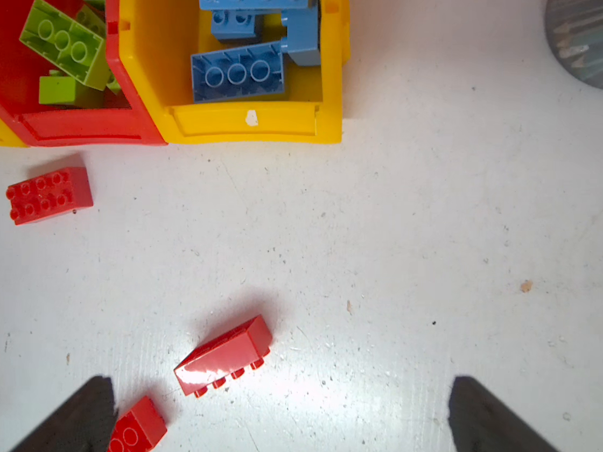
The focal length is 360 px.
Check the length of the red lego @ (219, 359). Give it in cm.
around 7.0 centimetres
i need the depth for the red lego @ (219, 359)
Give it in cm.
around 24.4 centimetres
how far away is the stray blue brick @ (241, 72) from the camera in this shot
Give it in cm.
around 25.1 centimetres
